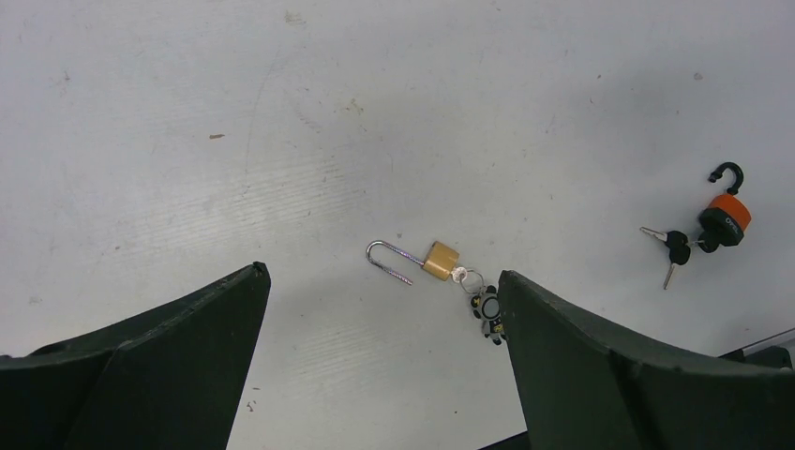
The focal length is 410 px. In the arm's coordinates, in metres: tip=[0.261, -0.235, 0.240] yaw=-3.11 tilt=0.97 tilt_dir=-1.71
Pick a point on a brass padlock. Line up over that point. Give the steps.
Brass padlock: at (441, 260)
Spot straight below the gripper: (334, 264)
Offset right in the image: about 0.097 m
Offset up in the image: about 0.004 m
Image right, in the arm's axes = (cos(yaw), sin(yaw)) = (cos(-3.11), sin(-3.11)) = (-1.000, -0.032)
Image up, in the arm's axes = (-sin(yaw), cos(yaw)) = (0.032, -1.000)
Move = offset right * image right + offset up * image up = 0.097 * (-1.000, -0.032) + 0.004 * (0.032, -1.000) = (-0.097, -0.007) m
Goal = tip + move = (0.261, -0.235) + (-0.097, -0.007) = (0.164, -0.242) m
Distance to move = sqrt((-0.097)^2 + (-0.007)^2) = 0.097 m
Already lined up (within 0.02 m)? 0.097 >= 0.02, so no
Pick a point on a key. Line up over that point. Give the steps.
Key: at (677, 247)
Spot straight below the gripper: (334, 264)
Offset right in the image: about 0.371 m
Offset up in the image: about 0.018 m
Image right, in the arm's axes = (cos(yaw), sin(yaw)) = (cos(-3.11), sin(-3.11)) = (-1.000, -0.032)
Image up, in the arm's axes = (-sin(yaw), cos(yaw)) = (0.032, -1.000)
Move = offset right * image right + offset up * image up = 0.371 * (-1.000, -0.032) + 0.018 * (0.032, -1.000) = (-0.370, -0.030) m
Goal = tip + move = (0.261, -0.235) + (-0.370, -0.030) = (-0.109, -0.265) m
Distance to move = sqrt((-0.370)^2 + (-0.030)^2) = 0.371 m
Already lined up (within 0.02 m)? 0.371 >= 0.02, so no
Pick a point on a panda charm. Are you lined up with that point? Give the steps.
Panda charm: at (486, 312)
Spot straight below the gripper: (334, 264)
Offset right in the image: about 0.140 m
Offset up in the image: about -0.044 m
Image right, in the arm's axes = (cos(yaw), sin(yaw)) = (cos(-3.11), sin(-3.11)) = (-1.000, -0.032)
Image up, in the arm's axes = (-sin(yaw), cos(yaw)) = (0.032, -1.000)
Move = offset right * image right + offset up * image up = 0.140 * (-1.000, -0.032) + (-0.044) * (0.032, -1.000) = (-0.141, 0.040) m
Goal = tip + move = (0.261, -0.235) + (-0.141, 0.040) = (0.120, -0.195) m
Distance to move = sqrt((-0.141)^2 + 0.040^2) = 0.147 m
Lined up (within 0.02 m)? 0.147 >= 0.02, so no
